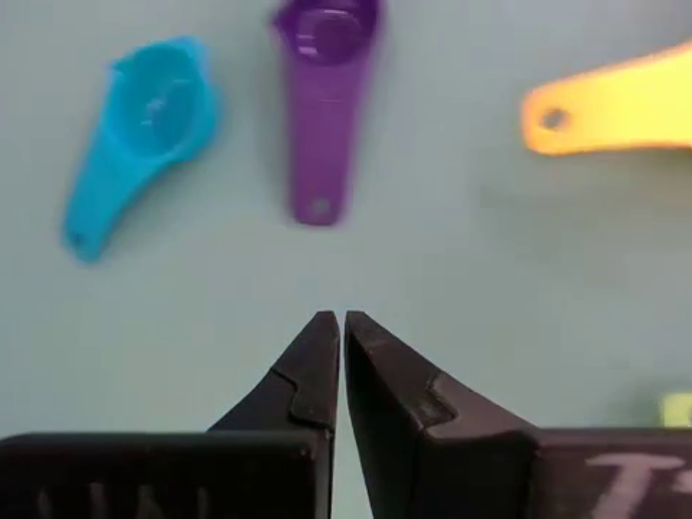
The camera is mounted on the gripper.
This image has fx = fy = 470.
The camera's distance to the surface at x=493, y=211 comes out to 0.24m.
The depth of the surface at x=150, y=342 is 0.26m.
The surface at x=482, y=196 appears at a camera distance of 0.24m.
The distance from the camera to the teal cup at x=142, y=137 is 0.25m.
The purple cup at x=326, y=98 has a depth from the camera of 0.23m.
The camera sees the surface at x=127, y=417 at a depth of 0.26m.
In the depth comparison of the surface at x=320, y=330 and the surface at x=575, y=149, the closer one is the surface at x=320, y=330.
